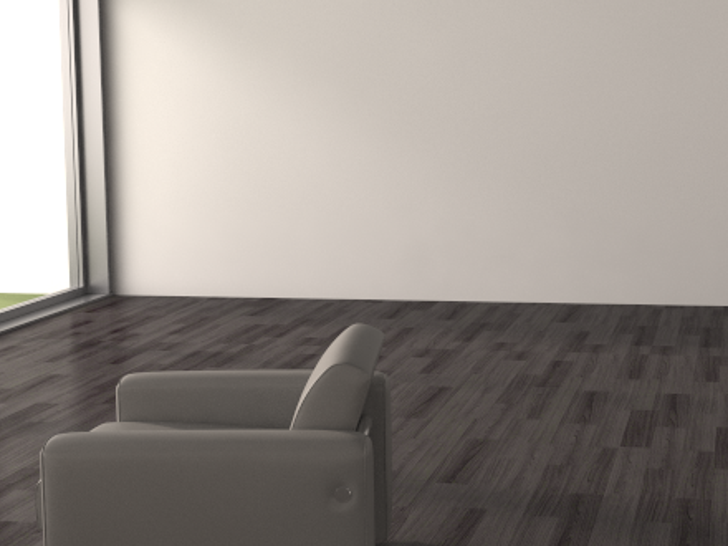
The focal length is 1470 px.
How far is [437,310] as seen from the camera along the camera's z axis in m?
9.21

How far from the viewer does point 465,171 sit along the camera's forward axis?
9.45 m

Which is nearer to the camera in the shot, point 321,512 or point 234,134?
point 321,512

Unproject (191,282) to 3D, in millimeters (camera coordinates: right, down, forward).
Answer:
(-1175, 60, 10025)

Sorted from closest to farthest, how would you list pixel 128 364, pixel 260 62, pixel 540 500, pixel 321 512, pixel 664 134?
pixel 321 512
pixel 540 500
pixel 128 364
pixel 664 134
pixel 260 62

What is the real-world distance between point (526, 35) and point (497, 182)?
957 millimetres

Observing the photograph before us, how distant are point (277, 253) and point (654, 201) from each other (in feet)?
8.27

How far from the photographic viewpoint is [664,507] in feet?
16.1

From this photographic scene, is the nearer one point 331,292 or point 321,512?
point 321,512

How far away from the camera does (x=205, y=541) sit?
12.1ft

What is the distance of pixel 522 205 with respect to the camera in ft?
30.8

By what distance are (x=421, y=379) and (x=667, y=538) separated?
2619 millimetres

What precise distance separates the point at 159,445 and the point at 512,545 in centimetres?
134

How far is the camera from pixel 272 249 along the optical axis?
9847mm

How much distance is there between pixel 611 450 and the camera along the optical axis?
565 cm

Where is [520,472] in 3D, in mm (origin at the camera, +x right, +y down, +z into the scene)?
(572, 728, 5366)

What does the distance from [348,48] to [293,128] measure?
64 cm

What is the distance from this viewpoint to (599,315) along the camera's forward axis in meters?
8.89

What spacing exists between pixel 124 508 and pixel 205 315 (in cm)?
551

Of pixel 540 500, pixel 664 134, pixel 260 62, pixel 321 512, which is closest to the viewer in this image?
pixel 321 512

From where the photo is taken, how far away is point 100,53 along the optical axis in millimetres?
9868

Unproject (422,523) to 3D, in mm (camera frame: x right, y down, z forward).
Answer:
(191, 812, 4772)

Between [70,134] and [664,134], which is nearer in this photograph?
[664,134]
